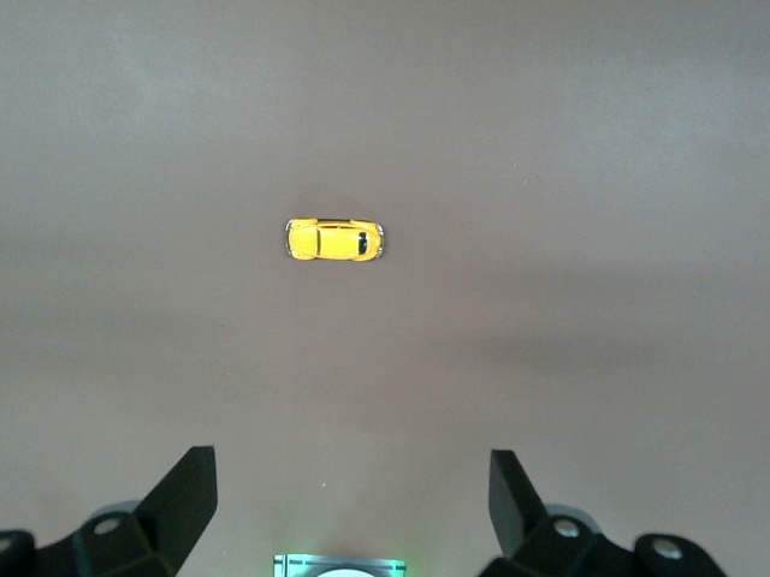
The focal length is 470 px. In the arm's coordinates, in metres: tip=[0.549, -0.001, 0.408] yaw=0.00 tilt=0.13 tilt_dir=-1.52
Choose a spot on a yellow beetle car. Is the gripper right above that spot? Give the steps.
Yellow beetle car: pixel (332, 239)
Where the gripper would land: (372, 259)
Offset right in the image ≈ -0.043 m
Offset up in the image ≈ 0.026 m
Image right, in the arm's axes = (cos(yaw), sin(yaw)) = (cos(0.00), sin(0.00)) = (1.000, 0.000)
Image up, in the arm's axes = (-sin(yaw), cos(yaw)) = (0.000, 1.000)
Move = offset right · image right + offset up · image up = -0.043 · (1.000, 0.000) + 0.026 · (0.000, 1.000) = (-0.043, 0.026) m
Target = tip + move = (0.549, -0.001) + (-0.043, 0.026) = (0.506, 0.025) m
Distance to move = √((-0.043)² + 0.026²) = 0.050 m
Lined up (within 0.02 m)? 0.050 ≥ 0.02, so no
